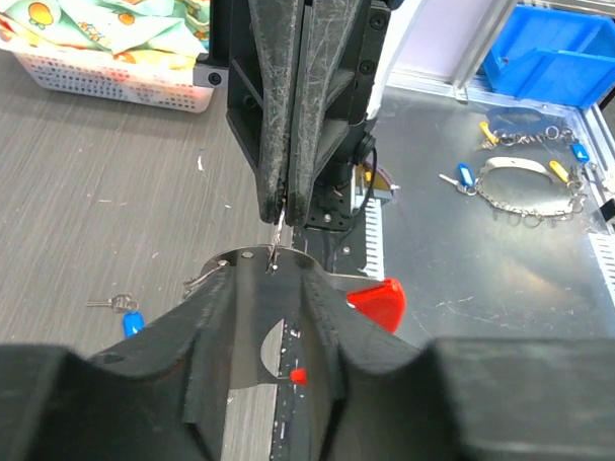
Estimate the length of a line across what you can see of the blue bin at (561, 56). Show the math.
Physical span ≈ 18.2 cm
Edge pixels: (557, 103), (570, 12)
Span in pixels = sqrt((570 - 557)^2 + (103 - 12)^2) = 92 px
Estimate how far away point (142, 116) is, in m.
0.707
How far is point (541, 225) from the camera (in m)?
0.679
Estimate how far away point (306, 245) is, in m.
0.606
